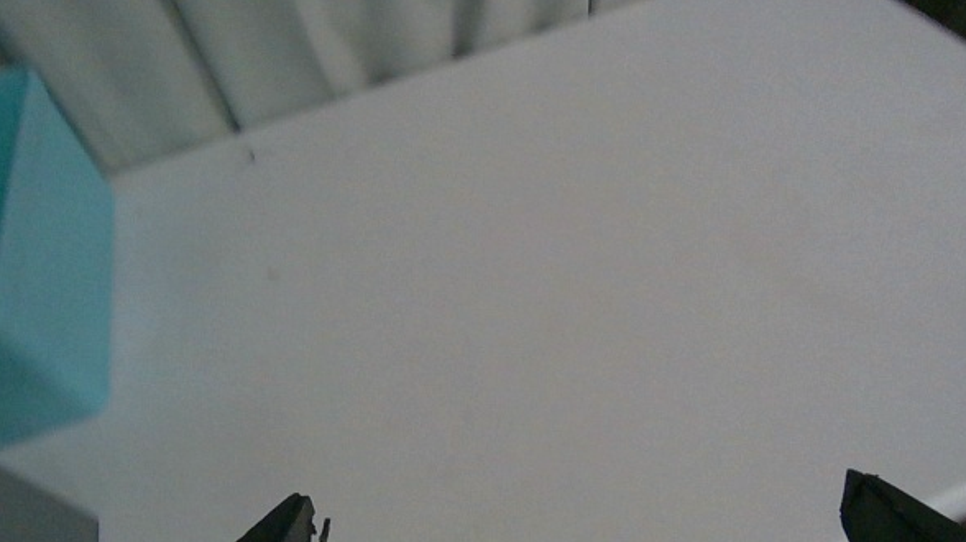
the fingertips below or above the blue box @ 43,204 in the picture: below
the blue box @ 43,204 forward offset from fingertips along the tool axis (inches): 11
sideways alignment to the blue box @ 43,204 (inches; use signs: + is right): -11
